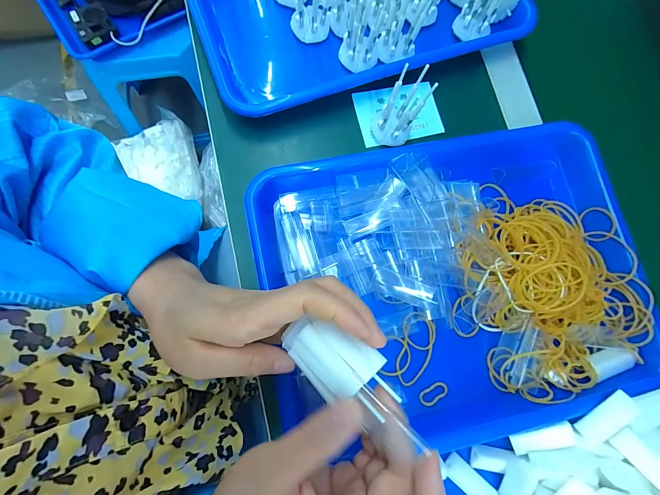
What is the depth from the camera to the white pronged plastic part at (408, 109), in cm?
28.6
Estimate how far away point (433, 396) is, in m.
0.269
